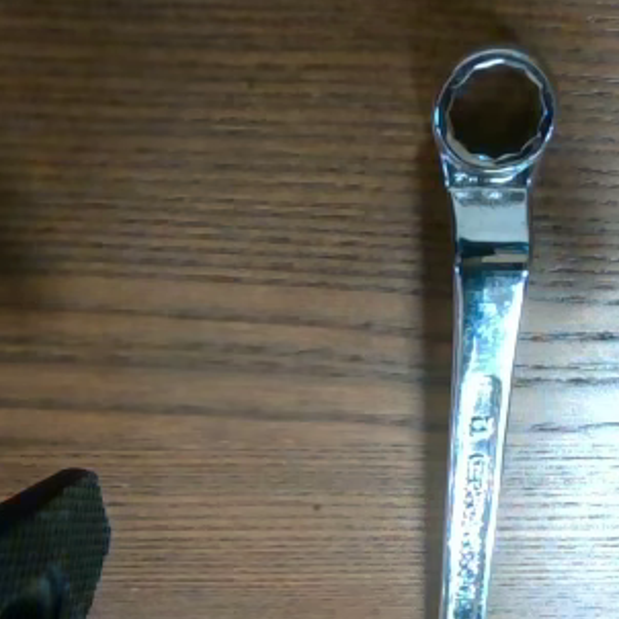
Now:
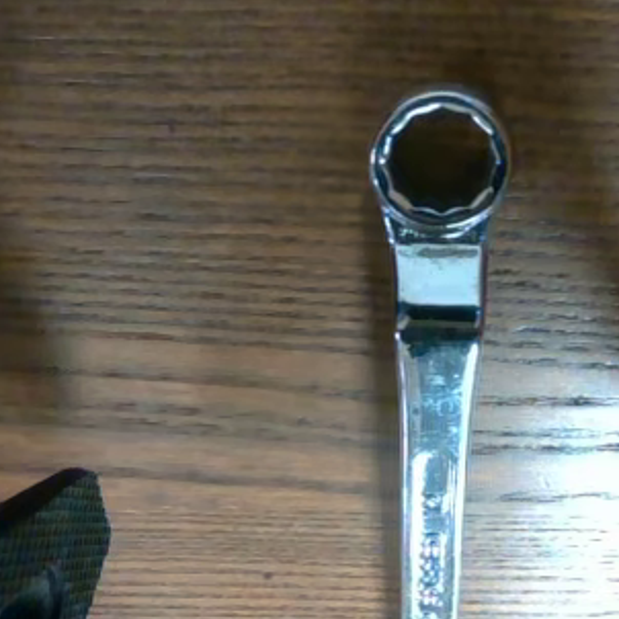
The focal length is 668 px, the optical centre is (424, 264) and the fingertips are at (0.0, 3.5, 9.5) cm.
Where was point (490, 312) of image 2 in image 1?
[531, 252]
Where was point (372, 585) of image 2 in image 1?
[412, 514]
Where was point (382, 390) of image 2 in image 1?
[429, 327]
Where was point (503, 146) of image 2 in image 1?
[550, 99]
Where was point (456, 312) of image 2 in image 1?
[508, 247]
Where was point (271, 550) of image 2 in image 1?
[321, 482]
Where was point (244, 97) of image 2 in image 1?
[317, 57]
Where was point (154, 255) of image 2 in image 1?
[229, 202]
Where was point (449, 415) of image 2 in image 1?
[499, 344]
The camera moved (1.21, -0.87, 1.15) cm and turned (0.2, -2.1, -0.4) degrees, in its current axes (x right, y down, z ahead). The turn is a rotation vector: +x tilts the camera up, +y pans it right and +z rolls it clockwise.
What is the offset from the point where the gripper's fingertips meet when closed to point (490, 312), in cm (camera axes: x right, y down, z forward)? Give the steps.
Match in image 1: (531, 252)
Lens distortion: small
With the camera's turn undone = (531, 252) rotated by (-0.2, 2.1, 0.4) degrees = (556, 255)
Shift in x = 556 - 490 = 66 px
Pixels from centre = 556 - 424 = 132 px
Depth = (focal length * move right - pixels from centre * move ahead) / shift = (668 * 1.21 - 132 * 1.15) / 66 = (808.28 - 151.8) / 66 = 656.48 / 66 = 9.9 cm
Right of the camera = (x - centre x) * depth / focal length = (490 - 424) * 9.9 / 668 = 1.0 cm
Down from the camera = (y - centre y) * depth / focal length = (312 - 264) * 9.9 / 668 = 0.7 cm
From the fingertips = (right, down, depth) - fingertips = (1.0, 0.7, 9.9) - (0.0, 3.5, 9.5) = (1.0, -2.8, 0.4) cm
Between the fingers? no
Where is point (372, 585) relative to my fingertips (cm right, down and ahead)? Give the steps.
Match in image 1: (412, 514)
Lens distortion: small
With the camera's turn undone = (412, 514) rotated by (-0.2, 2.1, 0.4) degrees = (435, 517)
Shift in y = 517 - 585 = -68 px
Pixels from centre = 517 - 264 = 253 px
Depth = (focal length * move down - pixels from centre * move ahead) / shift = (668 * (-0.87) - 253 * 1.15) / (-68) = (-581.16 - 290.95) / (-68) = -872.11 / (-68) = 12.8 cm
Right of the camera = (x - centre x) * depth / focal length = (372 - 424) * 12.8 / 668 = -1.0 cm
Down from the camera = (y - centre y) * depth / focal length = (585 - 264) * 12.8 / 668 = 6.2 cm
From the fingertips = (right, down, depth) - fingertips = (-1.0, 6.2, 12.8) - (0.0, 3.5, 9.5) = (-1.0, 2.7, 3.3) cm
Between the fingers? no
